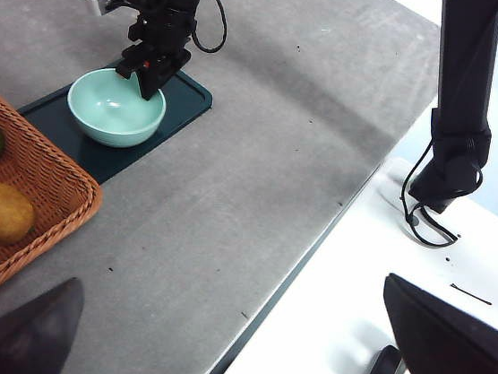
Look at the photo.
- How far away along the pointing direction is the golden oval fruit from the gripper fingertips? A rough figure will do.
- ~28cm
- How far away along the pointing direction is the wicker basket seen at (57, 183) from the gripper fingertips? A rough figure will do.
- ~34cm
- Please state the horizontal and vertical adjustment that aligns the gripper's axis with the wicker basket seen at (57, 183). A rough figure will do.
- left: 20cm and down: 9cm
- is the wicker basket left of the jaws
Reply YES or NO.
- YES
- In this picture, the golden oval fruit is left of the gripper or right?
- left
